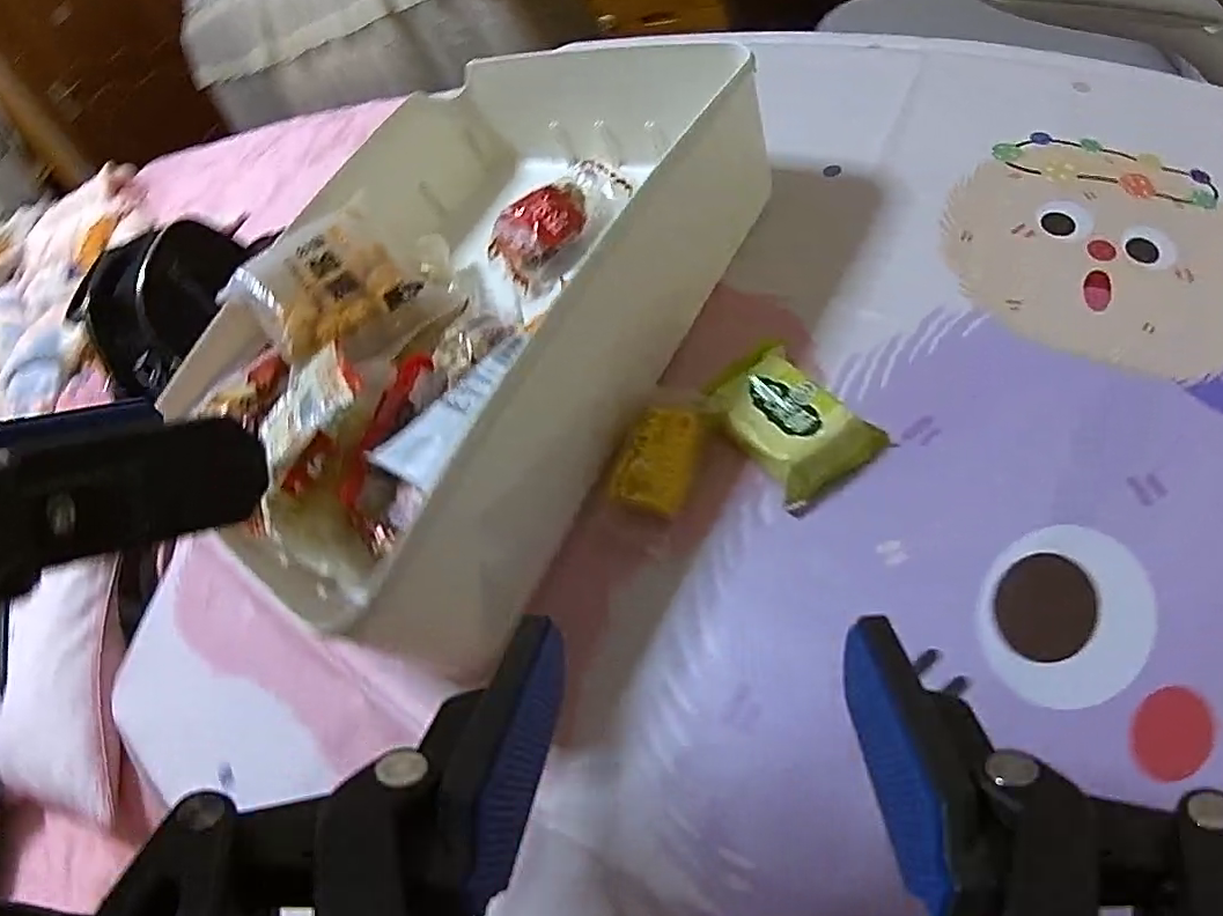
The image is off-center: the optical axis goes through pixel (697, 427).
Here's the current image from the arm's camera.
**Along the camera axes (x right, y down, z forward), how far is the green packet from the camera in each direction? Give signed values in m.**
(0.032, -0.011, 0.273)

